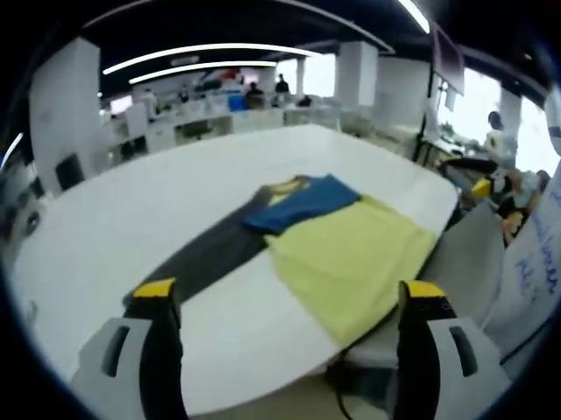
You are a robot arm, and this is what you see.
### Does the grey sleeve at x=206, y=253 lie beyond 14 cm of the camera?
Yes.

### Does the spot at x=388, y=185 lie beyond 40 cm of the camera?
Yes.

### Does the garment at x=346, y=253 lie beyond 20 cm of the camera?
Yes.

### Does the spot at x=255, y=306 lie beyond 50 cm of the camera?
No.

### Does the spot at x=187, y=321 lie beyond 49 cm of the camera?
No.

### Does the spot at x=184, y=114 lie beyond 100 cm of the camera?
Yes.

